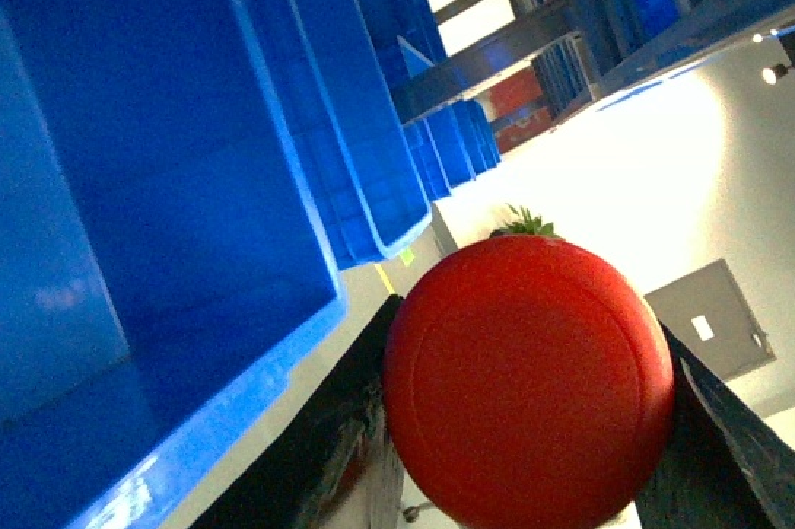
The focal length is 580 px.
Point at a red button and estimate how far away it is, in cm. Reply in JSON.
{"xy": [530, 366], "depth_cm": 7.4}
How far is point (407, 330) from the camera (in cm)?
7.6
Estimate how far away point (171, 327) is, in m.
0.412
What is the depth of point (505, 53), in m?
0.933
